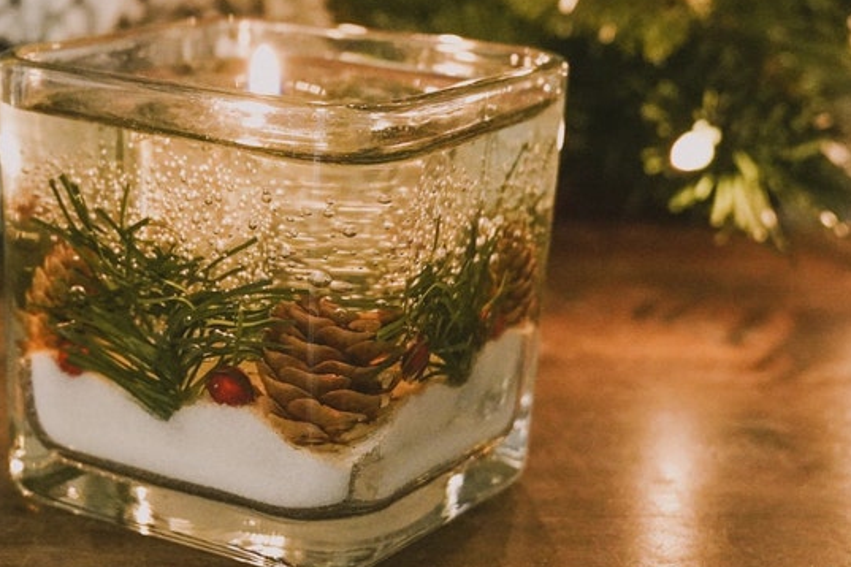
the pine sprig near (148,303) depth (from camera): 38cm.
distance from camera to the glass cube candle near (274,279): 37cm.
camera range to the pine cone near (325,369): 37cm.
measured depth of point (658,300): 54cm.
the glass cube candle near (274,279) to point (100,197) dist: 4cm.
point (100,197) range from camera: 39cm.
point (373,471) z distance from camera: 37cm.
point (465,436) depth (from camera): 40cm.
